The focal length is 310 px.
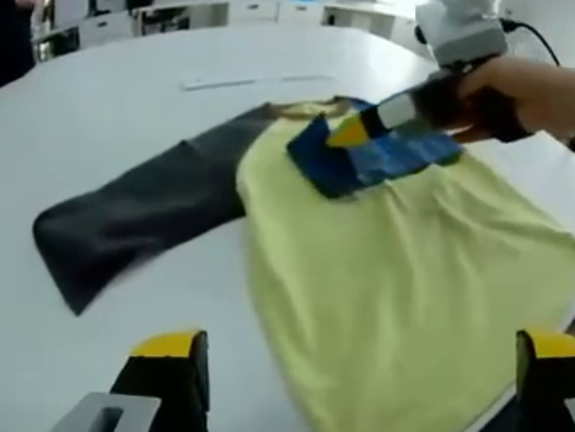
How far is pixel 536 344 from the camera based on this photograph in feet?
0.239

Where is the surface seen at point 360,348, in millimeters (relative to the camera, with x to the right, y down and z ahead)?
(41, 80, 170)

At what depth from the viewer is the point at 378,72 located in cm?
63.4

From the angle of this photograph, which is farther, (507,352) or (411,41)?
(411,41)

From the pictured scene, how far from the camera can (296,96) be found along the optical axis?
1.592ft

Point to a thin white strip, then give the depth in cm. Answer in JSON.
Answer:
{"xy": [237, 83], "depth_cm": 51.3}

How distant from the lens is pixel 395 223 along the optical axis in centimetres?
24.7

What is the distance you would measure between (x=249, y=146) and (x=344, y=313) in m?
0.207

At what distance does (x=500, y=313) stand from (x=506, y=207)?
146 mm

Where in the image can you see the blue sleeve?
(368, 152)

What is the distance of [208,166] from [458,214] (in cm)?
24.6

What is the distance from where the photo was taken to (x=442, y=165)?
32.6 centimetres

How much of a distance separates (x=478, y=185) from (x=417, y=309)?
7.76 inches

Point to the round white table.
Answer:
[12,341]

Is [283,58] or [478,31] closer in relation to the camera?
[478,31]

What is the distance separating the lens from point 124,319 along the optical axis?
0.183m

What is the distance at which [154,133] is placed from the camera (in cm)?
37.6

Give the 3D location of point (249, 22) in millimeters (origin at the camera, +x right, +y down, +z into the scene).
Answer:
(-378, -1467, 2056)

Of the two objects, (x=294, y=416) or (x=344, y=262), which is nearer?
(x=294, y=416)

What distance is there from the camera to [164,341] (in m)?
0.100
